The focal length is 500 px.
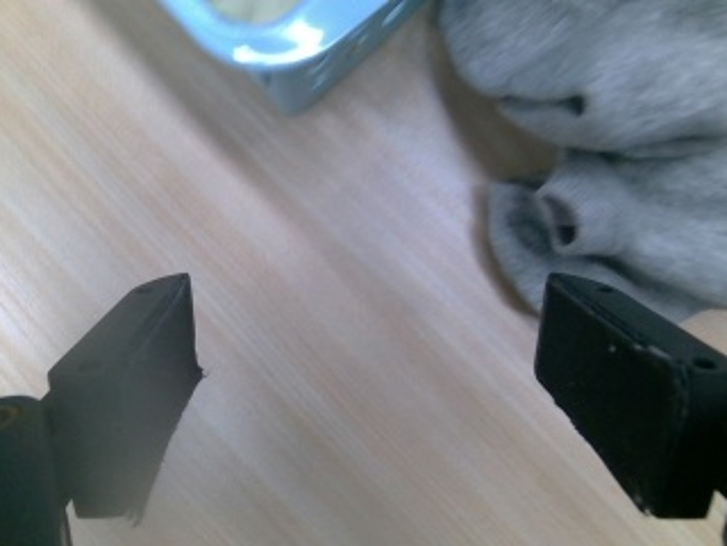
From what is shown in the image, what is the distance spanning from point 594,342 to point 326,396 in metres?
0.12

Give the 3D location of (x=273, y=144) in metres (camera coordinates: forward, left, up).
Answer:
(0.176, 0.033, 0.046)

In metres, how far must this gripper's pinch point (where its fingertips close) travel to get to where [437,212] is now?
0.08

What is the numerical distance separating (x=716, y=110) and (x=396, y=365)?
0.393 feet

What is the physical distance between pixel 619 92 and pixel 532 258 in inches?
2.15

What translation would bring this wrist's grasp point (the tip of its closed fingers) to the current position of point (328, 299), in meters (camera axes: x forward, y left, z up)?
(0.068, 0.012, -0.003)

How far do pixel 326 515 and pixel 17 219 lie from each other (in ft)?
0.53

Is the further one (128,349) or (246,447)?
(246,447)

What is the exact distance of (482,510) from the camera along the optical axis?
0.617 ft

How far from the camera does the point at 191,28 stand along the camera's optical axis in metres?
0.09

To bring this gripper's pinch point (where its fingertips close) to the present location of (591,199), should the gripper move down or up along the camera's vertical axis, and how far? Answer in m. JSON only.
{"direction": "up", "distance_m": 0.027}

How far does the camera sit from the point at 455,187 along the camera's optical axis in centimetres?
18.0

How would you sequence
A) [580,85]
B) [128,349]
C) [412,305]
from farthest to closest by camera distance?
[412,305] > [580,85] > [128,349]

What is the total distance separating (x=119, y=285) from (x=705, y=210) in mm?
199

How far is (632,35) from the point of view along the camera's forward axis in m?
0.14

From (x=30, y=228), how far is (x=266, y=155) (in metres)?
0.09

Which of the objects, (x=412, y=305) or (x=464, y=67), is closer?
(x=464, y=67)

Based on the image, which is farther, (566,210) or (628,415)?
(566,210)

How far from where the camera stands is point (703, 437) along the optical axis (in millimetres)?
69

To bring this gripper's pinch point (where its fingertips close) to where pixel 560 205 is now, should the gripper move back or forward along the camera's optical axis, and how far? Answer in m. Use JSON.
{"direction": "forward", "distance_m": 0.031}

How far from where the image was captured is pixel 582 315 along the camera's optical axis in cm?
8.5

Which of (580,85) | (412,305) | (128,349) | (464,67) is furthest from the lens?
(412,305)

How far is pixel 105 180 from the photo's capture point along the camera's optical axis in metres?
0.17

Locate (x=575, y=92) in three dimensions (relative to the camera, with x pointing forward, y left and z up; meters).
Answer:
(0.140, -0.058, 0.049)

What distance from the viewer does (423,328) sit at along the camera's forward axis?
7.21 inches

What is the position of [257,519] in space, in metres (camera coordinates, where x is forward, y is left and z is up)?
(0.185, 0.040, -0.094)

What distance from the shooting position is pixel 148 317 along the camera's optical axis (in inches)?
3.01
